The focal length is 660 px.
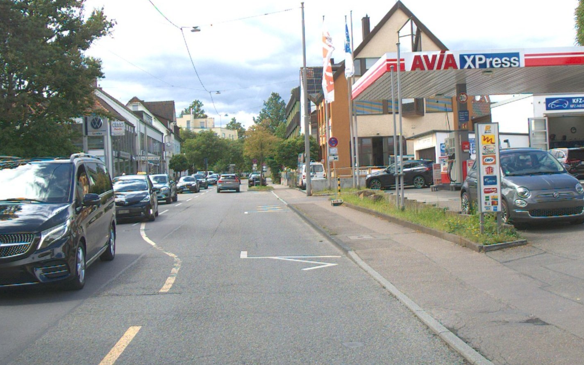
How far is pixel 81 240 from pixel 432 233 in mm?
7956

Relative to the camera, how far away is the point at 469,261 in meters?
10.6

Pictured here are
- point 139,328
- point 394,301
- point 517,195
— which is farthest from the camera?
point 517,195

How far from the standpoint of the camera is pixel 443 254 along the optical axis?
11.2 metres

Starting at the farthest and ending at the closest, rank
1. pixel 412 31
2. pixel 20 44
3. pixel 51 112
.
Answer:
pixel 412 31 > pixel 51 112 > pixel 20 44

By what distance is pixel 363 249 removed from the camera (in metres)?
12.6

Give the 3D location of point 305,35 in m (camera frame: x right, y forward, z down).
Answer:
(0.79, 39.77, -8.47)

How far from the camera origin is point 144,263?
12080 millimetres

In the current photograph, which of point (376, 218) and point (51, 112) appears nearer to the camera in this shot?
point (376, 218)

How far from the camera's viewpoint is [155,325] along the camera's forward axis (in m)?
7.02

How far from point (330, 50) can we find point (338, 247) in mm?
25502

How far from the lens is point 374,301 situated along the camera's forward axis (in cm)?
822

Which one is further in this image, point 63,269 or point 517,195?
point 517,195

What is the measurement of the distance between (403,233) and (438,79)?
10.3 m

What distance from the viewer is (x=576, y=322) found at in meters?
6.45

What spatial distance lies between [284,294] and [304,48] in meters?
32.2

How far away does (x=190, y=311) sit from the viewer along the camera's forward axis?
759 cm

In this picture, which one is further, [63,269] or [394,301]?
[63,269]

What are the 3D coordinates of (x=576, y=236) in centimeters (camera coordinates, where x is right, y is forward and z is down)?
(509, 1182, 92)

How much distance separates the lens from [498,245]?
11265mm

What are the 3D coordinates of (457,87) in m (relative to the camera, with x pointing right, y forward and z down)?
(6.43, 25.60, -3.53)

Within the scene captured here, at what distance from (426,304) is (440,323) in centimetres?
96

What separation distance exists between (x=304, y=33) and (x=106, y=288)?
106 feet
